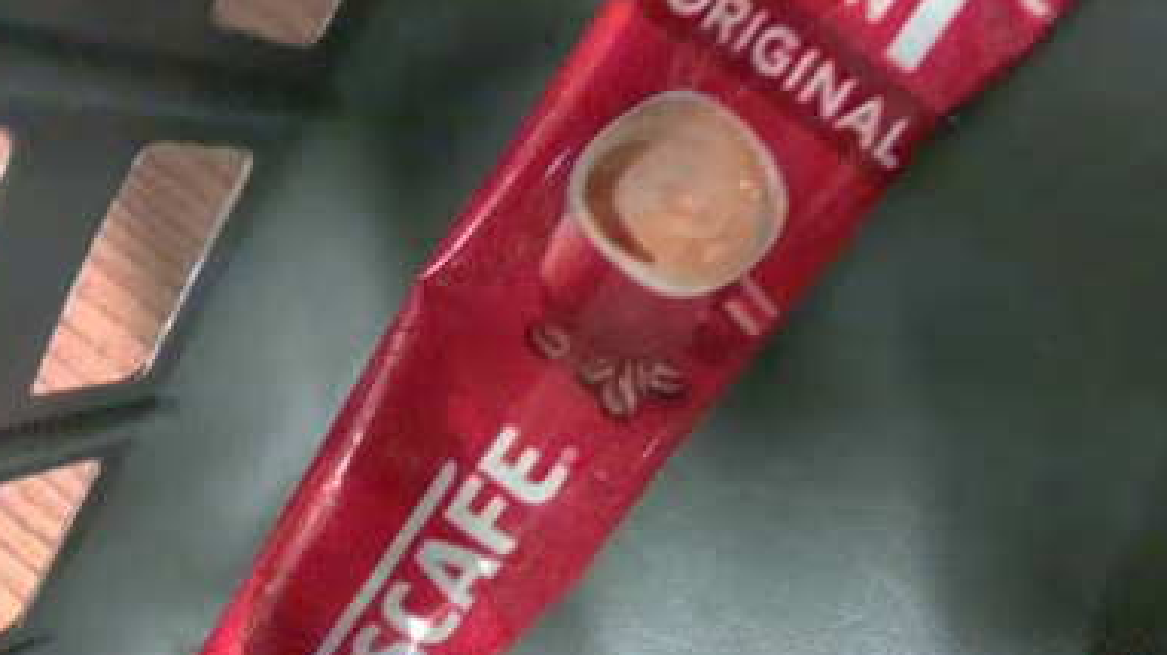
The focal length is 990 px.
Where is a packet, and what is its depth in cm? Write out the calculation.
Pixel: (815, 16)
Edges: (472, 204), (709, 405)
Size in the image = √((709 - 472)² + (405 - 204)²) = 311 px
Real size ≈ 2.8 cm
Depth = focal length · real size / size in the image = 990 · 2.8 / 311 = 8.9 cm
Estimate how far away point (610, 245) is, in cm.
8.8
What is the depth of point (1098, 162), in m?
0.09
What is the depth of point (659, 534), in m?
0.10
